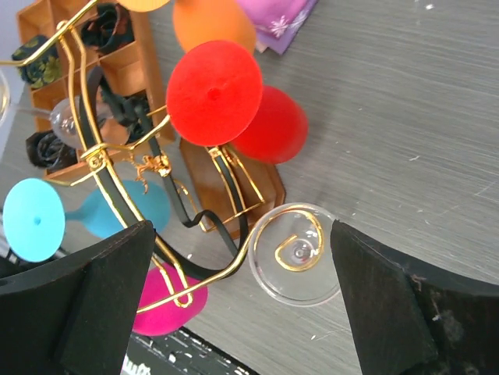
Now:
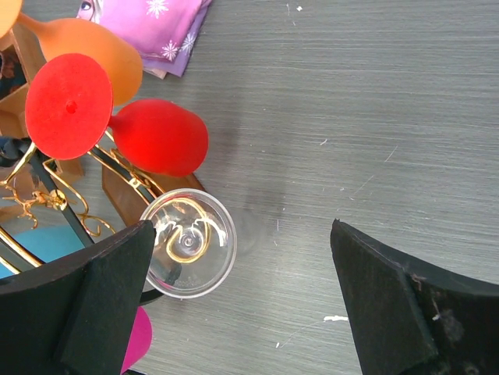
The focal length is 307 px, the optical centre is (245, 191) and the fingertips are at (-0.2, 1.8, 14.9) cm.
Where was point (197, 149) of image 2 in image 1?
[295, 143]
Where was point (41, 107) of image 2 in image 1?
[185, 88]
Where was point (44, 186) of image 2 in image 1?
[150, 150]
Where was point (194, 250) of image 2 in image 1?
[303, 261]
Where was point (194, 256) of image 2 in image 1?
[302, 267]
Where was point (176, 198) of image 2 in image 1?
[296, 209]
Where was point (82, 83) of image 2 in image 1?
[229, 72]
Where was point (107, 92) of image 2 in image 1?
[255, 87]
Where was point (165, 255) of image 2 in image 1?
[274, 260]
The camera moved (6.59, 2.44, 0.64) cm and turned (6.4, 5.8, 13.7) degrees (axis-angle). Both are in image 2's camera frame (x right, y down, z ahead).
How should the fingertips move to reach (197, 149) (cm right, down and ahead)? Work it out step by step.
Match in image 1: (295, 143)
Lens distortion: small
With the camera's turn undone = (295, 143) rotated by (-6.4, -5.8, -13.7) degrees = (255, 171)
Disparity in x = 255 − 197 = 58 px
Pixels from centre = 255 − 245 = 10 px
Depth = (focal length × move right − pixels from centre × move ahead) / disparity = (307 × 6.59 − 10 × 0.64) / 58 = (2023.13 − 6.4) / 58 = 2016.73 / 58 = 34.8 cm
Right of the camera = (x − centre x) × depth / focal length = (197 − 245) × 34.8 / 307 = -5.4 cm
Down from the camera = (y − centre y) × depth / focal length = (149 − 191) × 34.8 / 307 = -4.8 cm
From the fingertips = (right, down, depth) − fingertips = (-5.4, -4.8, 34.8) − (-0.2, 1.8, 14.9) = (-5.2, -6.6, 19.9) cm
Between the fingers? no
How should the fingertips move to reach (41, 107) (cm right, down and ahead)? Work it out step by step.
Match in image 1: (185, 88)
Lens distortion: small
With the camera's turn undone = (185, 88) rotated by (-6.4, -5.8, -13.7) degrees = (135, 143)
Disparity in x = 135 − 41 = 94 px
Pixels from centre = 135 − 245 = -110 px
Depth = (focal length × move right − pixels from centre × move ahead) / disparity = (307 × 6.59 − (-110) × 0.64) / 94 = (2023.13 − (-70.4)) / 94 = 2093.53 / 94 = 22.3 cm
Right of the camera ≈ -15.0 cm
Down from the camera ≈ -6.1 cm
From the fingertips = (right, down, depth) − fingertips = (-15.0, -6.1, 22.3) − (-0.2, 1.8, 14.9) = (-14.8, -7.9, 7.4) cm
Between the fingers? no
